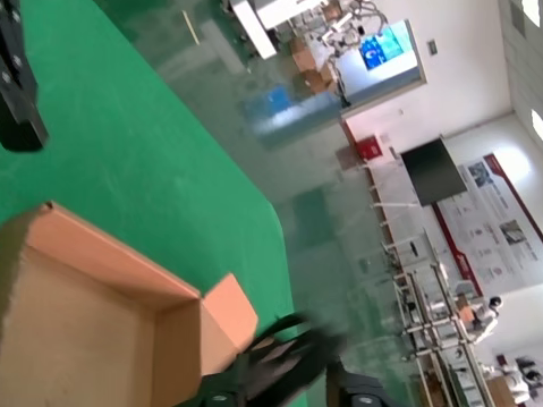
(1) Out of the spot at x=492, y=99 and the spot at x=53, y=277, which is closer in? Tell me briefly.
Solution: The spot at x=53, y=277 is nearer the lens.
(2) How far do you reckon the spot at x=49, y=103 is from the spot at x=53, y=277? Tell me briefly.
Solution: It's about 0.6 feet.
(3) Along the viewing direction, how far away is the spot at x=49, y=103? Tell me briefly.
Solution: That's 1.4 feet.
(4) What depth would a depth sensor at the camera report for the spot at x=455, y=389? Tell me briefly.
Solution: Maybe 14.4 feet.
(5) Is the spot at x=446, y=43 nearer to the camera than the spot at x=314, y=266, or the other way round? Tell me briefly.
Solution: The closer one is the spot at x=314, y=266.
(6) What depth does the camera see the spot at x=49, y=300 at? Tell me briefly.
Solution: 1.1 feet, roughly.
